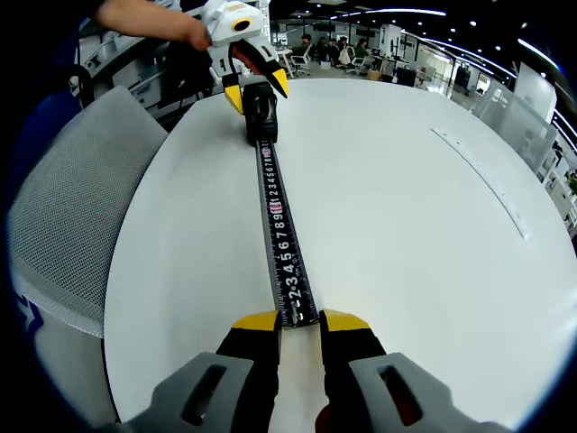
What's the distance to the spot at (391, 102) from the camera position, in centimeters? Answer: 39cm
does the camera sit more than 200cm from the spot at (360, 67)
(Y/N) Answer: Y
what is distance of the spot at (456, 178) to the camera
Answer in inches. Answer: 8in
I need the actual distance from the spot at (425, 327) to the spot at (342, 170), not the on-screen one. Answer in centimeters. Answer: 19cm
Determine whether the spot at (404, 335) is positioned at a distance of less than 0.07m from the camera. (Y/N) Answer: N
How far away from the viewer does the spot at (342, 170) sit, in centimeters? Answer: 22cm
